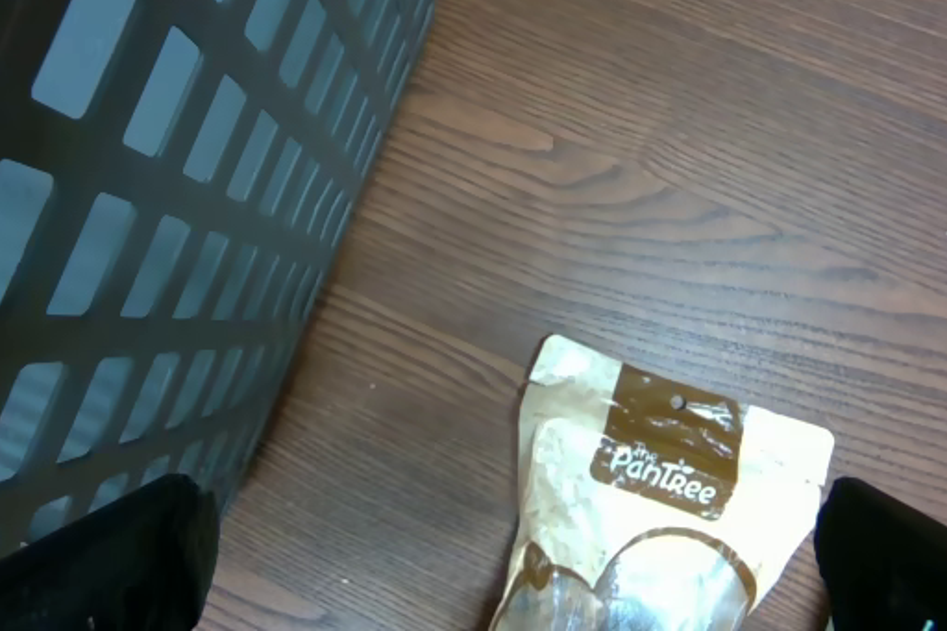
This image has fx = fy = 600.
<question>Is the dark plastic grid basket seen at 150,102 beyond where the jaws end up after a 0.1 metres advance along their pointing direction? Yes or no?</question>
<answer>No</answer>
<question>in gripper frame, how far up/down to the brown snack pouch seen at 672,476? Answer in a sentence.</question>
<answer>The up/down offset of the brown snack pouch seen at 672,476 from the tool axis, in the gripper's frame, is 0.139 metres down.</answer>
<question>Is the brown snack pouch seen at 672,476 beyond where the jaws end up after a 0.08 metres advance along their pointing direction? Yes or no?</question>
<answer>Yes</answer>
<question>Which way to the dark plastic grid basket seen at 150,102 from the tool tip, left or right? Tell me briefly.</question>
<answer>Hmm, left.</answer>
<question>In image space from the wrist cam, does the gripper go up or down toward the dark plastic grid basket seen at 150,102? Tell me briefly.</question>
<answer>Up, in the image.</answer>
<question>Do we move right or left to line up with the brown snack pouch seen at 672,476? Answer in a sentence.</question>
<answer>It's right for the brown snack pouch seen at 672,476.</answer>
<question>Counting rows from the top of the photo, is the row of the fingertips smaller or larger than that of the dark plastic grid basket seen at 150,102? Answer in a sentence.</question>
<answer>The row number is larger for the fingertips.</answer>
